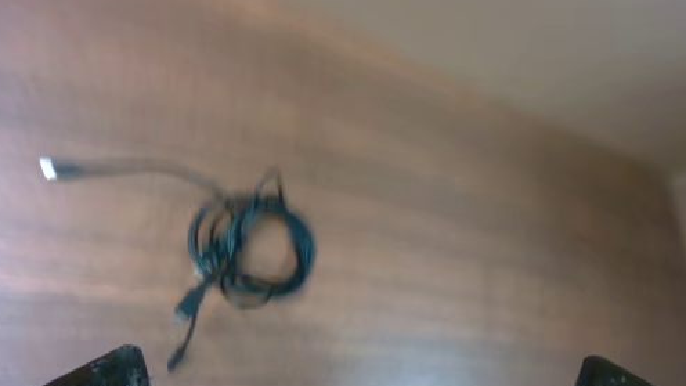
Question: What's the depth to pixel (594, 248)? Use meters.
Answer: 0.696

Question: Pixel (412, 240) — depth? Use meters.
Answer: 0.529

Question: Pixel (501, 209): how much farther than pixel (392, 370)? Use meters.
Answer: 0.163

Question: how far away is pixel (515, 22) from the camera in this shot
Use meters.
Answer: 0.586

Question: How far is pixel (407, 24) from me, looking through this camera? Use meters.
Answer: 0.603

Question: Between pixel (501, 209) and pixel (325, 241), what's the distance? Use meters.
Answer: 0.283

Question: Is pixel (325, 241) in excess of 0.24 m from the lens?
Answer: yep

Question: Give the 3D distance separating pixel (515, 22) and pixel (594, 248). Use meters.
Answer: 0.376

